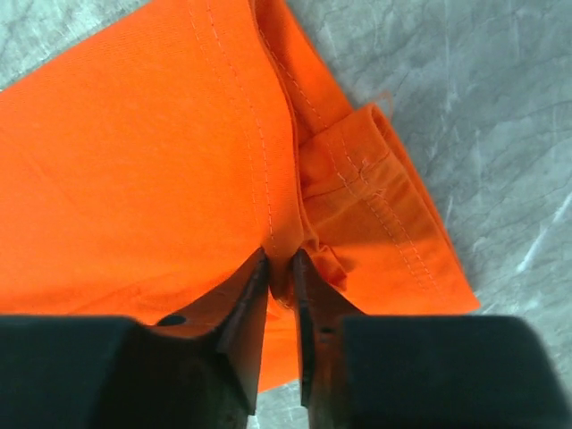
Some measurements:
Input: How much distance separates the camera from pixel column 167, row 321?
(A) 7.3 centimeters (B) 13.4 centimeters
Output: (A)
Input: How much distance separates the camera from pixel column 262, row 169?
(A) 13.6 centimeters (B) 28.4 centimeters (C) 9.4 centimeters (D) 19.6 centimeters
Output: (A)
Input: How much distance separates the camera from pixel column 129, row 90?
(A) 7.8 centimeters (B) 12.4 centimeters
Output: (B)
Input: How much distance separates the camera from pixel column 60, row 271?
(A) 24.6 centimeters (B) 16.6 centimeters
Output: (B)
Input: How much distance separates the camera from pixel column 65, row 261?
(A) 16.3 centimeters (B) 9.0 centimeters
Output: (A)
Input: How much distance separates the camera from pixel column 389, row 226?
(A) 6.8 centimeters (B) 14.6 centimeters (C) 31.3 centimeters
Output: (B)
